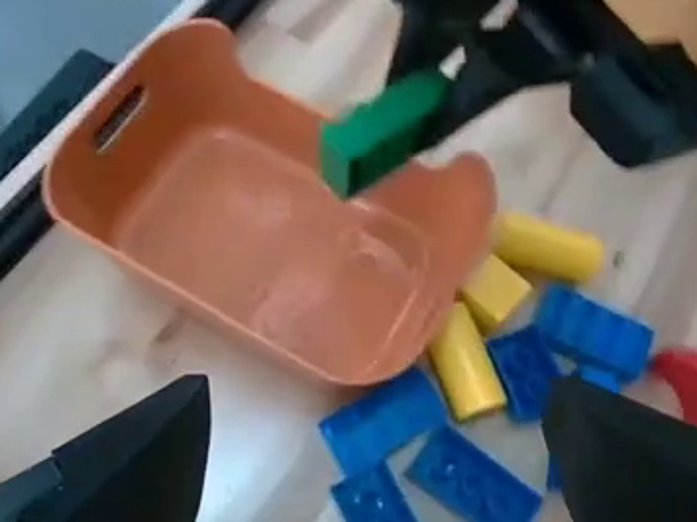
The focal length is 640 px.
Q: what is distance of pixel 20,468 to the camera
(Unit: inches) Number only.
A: 12.7
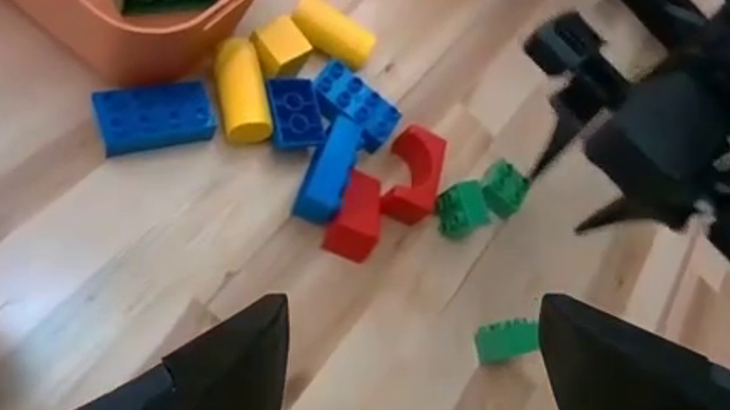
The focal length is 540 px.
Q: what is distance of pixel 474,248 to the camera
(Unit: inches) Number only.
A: 15.9
